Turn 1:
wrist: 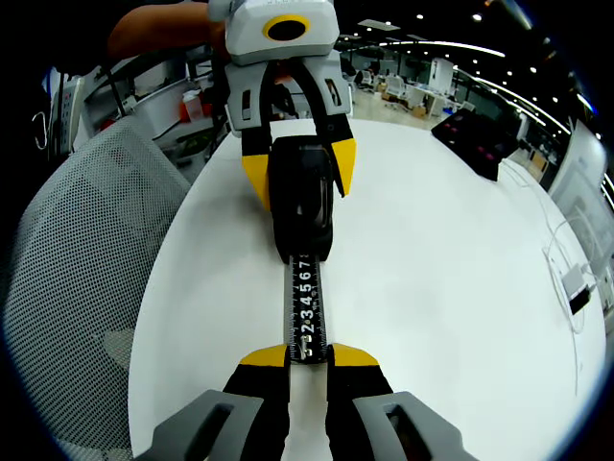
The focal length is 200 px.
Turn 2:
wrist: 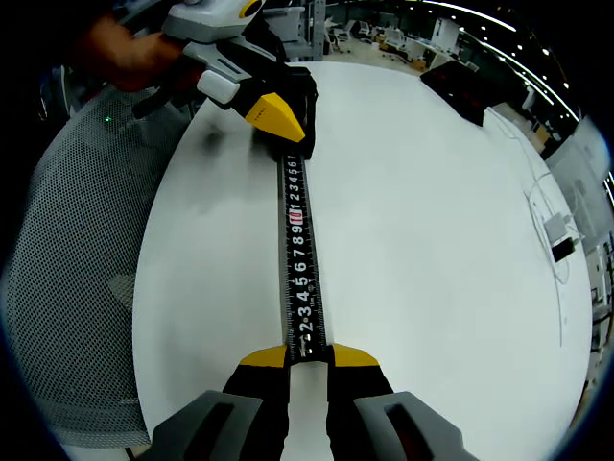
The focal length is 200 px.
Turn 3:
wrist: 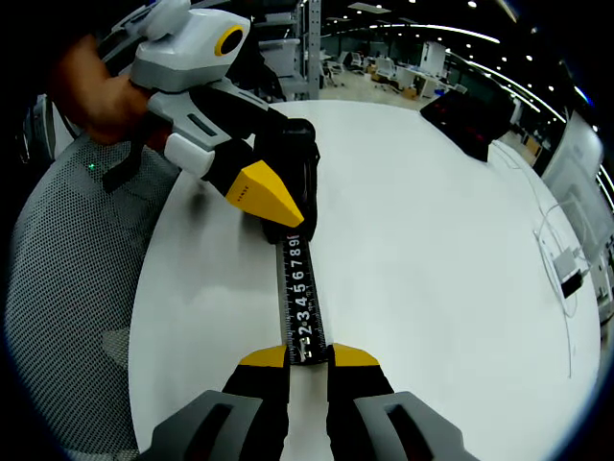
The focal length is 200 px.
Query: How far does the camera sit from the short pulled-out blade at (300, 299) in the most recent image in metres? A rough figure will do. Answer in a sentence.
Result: The short pulled-out blade at (300, 299) in the most recent image appears at a camera distance of 0.13 meters.
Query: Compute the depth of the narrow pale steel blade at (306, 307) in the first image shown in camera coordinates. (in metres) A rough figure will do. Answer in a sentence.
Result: The z-distance from the camera to the narrow pale steel blade at (306, 307) in the first image shown is 0.13 meters.
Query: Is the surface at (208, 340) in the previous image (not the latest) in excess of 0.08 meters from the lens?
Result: yes
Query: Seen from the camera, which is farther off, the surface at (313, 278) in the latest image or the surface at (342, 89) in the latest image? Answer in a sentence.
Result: Between the surface at (342, 89) in the latest image and the surface at (313, 278) in the latest image, the one that lies farther from the camera is the surface at (342, 89) in the latest image.
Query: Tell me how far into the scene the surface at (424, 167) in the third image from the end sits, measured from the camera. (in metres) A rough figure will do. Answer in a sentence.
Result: The estimated depth of the surface at (424, 167) in the third image from the end from the camera is 0.29 meters.
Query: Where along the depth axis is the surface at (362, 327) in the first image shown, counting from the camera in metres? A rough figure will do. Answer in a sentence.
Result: The surface at (362, 327) in the first image shown sits 0.13 meters from the camera.
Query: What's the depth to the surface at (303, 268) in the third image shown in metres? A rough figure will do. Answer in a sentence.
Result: The distance from the camera to the surface at (303, 268) in the third image shown is 0.14 meters.
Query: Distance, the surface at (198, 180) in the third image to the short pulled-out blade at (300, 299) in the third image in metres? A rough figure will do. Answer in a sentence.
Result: The vector from the surface at (198, 180) in the third image to the short pulled-out blade at (300, 299) in the third image has a length of 0.22 meters.
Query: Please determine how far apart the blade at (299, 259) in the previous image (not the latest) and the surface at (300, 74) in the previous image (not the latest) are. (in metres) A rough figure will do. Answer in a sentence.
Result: The surface at (300, 74) in the previous image (not the latest) lies at a distance from the blade at (299, 259) in the previous image (not the latest) of about 0.17 meters.
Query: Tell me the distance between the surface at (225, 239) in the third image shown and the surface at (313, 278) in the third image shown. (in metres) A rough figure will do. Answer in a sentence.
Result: The segment joining the surface at (225, 239) in the third image shown and the surface at (313, 278) in the third image shown has a length of 0.09 meters.
